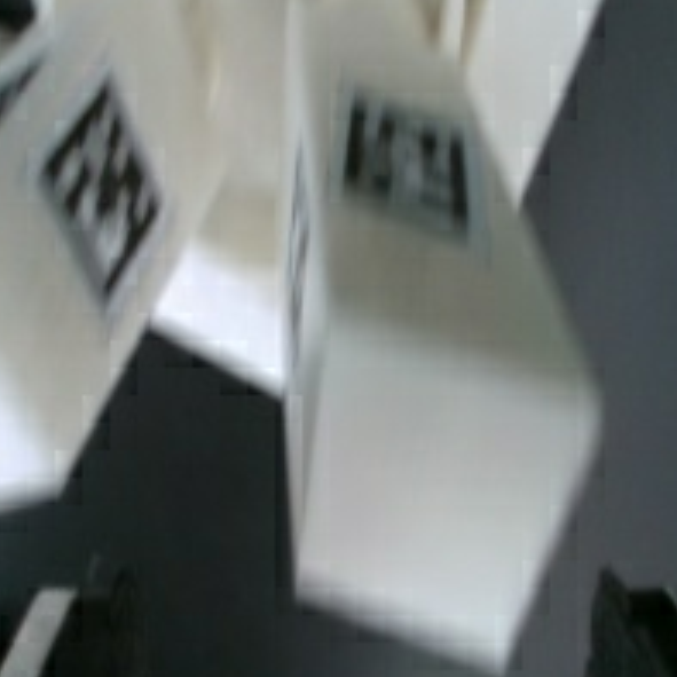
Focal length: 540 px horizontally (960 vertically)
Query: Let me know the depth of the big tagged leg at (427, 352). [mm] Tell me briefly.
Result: Roughly 68 mm from the viewpoint.
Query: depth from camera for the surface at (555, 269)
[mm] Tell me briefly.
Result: About 173 mm.
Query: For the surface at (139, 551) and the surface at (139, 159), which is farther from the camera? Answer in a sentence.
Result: The surface at (139, 551) sits farther back.
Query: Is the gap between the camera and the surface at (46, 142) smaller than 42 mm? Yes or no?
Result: No.
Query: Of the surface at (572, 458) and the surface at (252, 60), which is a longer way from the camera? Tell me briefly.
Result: Farther: the surface at (252, 60)
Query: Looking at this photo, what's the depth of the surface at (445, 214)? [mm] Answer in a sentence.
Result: It's about 83 mm away.
